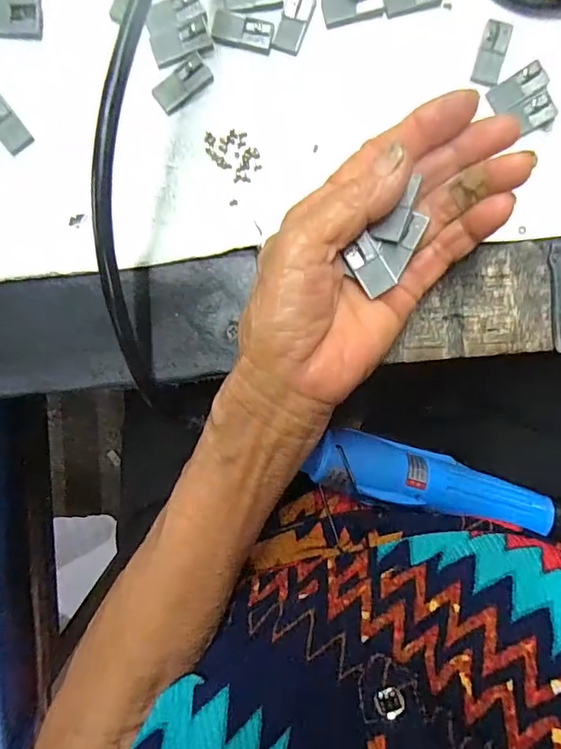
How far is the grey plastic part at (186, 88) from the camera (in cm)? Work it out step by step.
Endpoints: (159, 105), (207, 65)
Actual size ≈ 2.9 cm
Size in the image = √((207 - 159)² + (105 - 65)²) = 62 px
Focal length ≈ 490 px
Distance from the camera = focal length × actual size / size in the image = 490 × 2.9 / 62 = 22.9 cm
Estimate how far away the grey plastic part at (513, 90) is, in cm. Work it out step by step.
Endpoints: (490, 106), (545, 70)
Actual size ≈ 3.1 cm
Size in the image = √((545 - 490)² + (106 - 70)²) = 66 px
Distance from the camera = focal length × actual size / size in the image = 490 × 3.1 / 66 = 23.0 cm
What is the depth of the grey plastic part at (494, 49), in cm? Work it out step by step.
Endpoints: (500, 21), (482, 85)
Actual size ≈ 3.2 cm
Size in the image = √((500 - 482)² + (85 - 21)²) = 66 px
Distance from the camera = focal length × actual size / size in the image = 490 × 3.2 / 66 = 23.8 cm
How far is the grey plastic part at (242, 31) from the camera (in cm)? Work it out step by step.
Endpoints: (211, 23), (272, 40)
Actual size ≈ 2.9 cm
Size in the image = √((272 - 211)² + (40 - 23)²) = 63 px
Distance from the camera = focal length × actual size / size in the image = 490 × 2.9 / 63 = 22.6 cm
